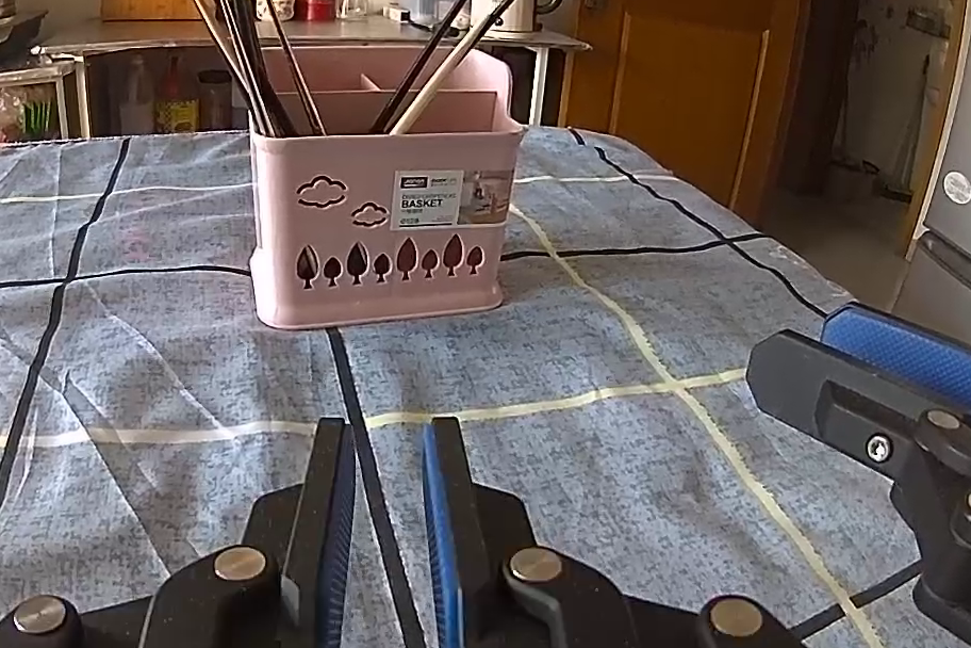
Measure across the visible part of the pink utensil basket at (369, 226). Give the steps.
Actual size ≈ 14.1 cm
Edges: (254, 187), (511, 187)
Size in the image = 511 − 254 = 257 px
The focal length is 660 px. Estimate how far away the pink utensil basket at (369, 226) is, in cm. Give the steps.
Distance from the camera = focal length × actual size ÷ size in the image = 660 × 14.1 ÷ 257 = 36.2 cm
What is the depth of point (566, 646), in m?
0.064
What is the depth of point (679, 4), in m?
1.505
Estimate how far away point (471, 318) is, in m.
0.376
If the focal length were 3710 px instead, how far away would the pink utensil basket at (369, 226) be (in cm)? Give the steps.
Distance from the camera = focal length × actual size ÷ size in the image = 3710 × 14.1 ÷ 257 = 203.5 cm
